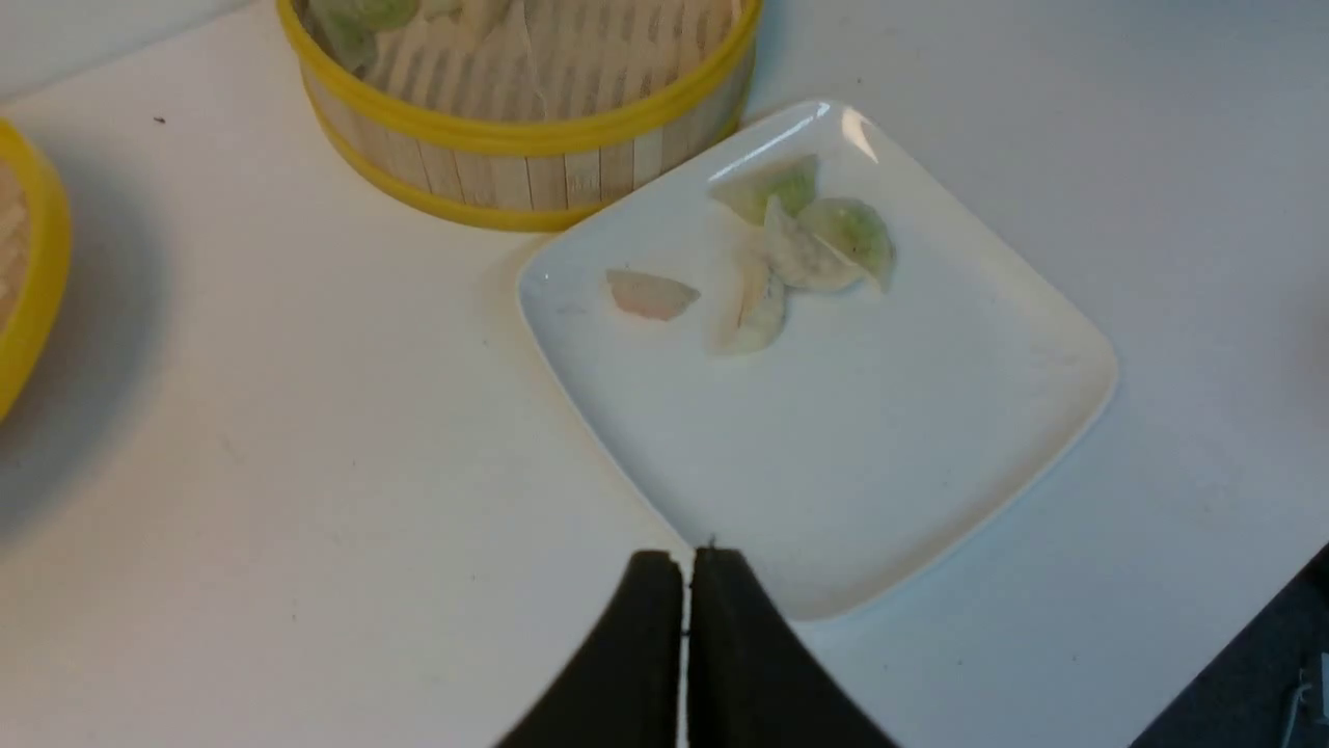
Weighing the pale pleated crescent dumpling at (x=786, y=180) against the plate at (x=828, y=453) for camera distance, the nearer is the plate.
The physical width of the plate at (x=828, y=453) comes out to 0.24 m.
